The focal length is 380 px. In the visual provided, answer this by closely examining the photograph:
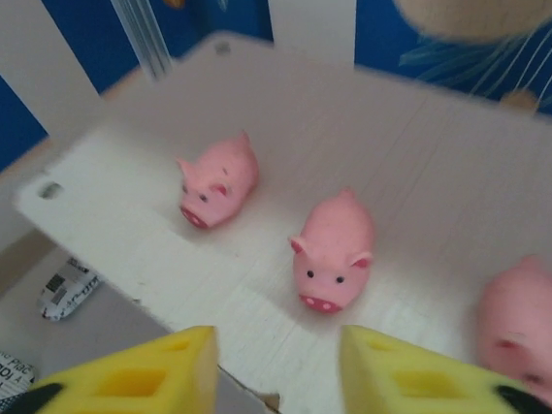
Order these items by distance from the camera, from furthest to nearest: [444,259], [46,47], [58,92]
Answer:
[58,92], [46,47], [444,259]

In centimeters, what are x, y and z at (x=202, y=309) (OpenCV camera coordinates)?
(-3.2, 4.5, 16.6)

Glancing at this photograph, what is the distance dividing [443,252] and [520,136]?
0.087 meters

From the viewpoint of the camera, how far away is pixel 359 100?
23.5 centimetres

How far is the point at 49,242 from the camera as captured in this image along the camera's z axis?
0.687 m

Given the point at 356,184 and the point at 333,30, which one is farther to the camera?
the point at 333,30

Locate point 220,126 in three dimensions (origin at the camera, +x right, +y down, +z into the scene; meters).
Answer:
(-0.034, -0.050, 0.236)

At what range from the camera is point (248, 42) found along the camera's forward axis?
29.3 cm

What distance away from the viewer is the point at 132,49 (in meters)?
0.674

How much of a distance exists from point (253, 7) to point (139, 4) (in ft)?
0.772

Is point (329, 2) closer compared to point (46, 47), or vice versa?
point (329, 2)

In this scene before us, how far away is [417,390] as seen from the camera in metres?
0.073

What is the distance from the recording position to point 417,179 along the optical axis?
0.193m

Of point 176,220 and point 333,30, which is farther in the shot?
point 333,30

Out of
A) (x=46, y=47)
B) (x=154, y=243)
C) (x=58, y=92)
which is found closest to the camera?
(x=154, y=243)

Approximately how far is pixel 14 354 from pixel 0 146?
0.991 ft

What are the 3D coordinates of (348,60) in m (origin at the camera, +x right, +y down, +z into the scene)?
(0.091, -0.184, 0.479)

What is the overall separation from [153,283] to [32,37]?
537 mm

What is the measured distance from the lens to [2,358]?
503 millimetres

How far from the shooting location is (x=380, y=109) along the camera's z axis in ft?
0.747

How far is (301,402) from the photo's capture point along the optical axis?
139mm

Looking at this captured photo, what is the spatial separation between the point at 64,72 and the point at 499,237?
0.644m

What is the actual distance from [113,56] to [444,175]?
0.634m
